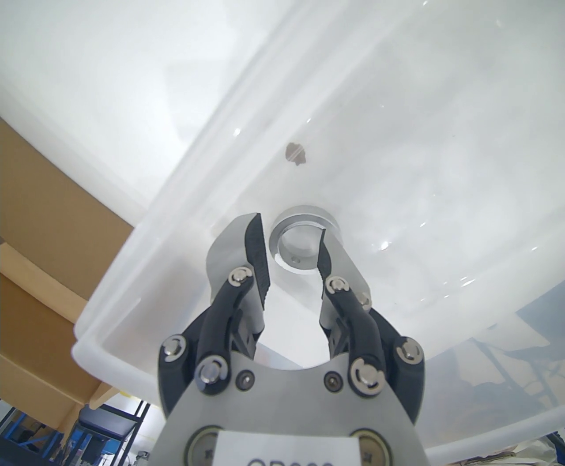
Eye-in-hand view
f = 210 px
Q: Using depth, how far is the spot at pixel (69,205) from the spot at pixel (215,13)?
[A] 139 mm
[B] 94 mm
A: A
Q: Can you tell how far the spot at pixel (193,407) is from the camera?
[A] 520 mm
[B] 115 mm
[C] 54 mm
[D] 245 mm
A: C
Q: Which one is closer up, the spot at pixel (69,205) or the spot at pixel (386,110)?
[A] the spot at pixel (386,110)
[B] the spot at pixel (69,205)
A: A
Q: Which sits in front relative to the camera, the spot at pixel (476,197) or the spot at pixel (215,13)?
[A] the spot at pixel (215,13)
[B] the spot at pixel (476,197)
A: A
